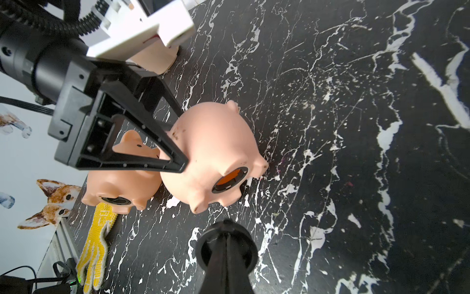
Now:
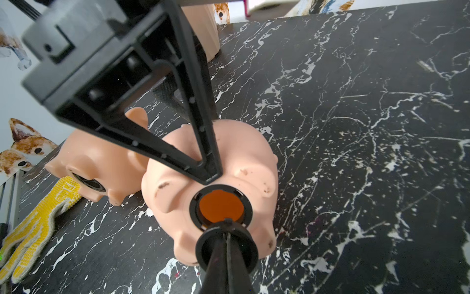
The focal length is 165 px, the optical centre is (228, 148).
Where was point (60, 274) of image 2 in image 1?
[124, 271]
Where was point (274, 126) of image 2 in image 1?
[239, 99]
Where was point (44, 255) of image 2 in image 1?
[109, 265]
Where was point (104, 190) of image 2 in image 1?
[130, 202]
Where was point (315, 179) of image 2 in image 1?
[276, 130]
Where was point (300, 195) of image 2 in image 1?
[268, 146]
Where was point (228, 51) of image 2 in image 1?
[186, 45]
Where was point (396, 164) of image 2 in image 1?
[330, 94]
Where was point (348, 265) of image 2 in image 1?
[307, 181]
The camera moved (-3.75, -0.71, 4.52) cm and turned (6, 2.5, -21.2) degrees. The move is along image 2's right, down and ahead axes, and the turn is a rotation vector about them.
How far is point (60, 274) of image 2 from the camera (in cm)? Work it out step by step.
Match in image 1: (124, 271)
Lens distortion: small, but non-square pixels can throw off triangulation
Depth by eye ~ 21.9 cm
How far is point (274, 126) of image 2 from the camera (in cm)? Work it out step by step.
Match in image 1: (239, 99)
Lens distortion: small
Corrected for the turn = (239, 99) rotated by (-6, -2.5, 21.2) degrees = (245, 123)
Disparity in x = 245 - 274 = -29 px
Pixels from centre = 245 - 228 = 17 px
Depth = (focal length * move right - pixels from centre * move ahead) / disparity = (165 * (-3.75) - 17 * 4.52) / (-29) = (-618.75 - 76.84) / (-29) = -695.59 / (-29) = 24.0 cm
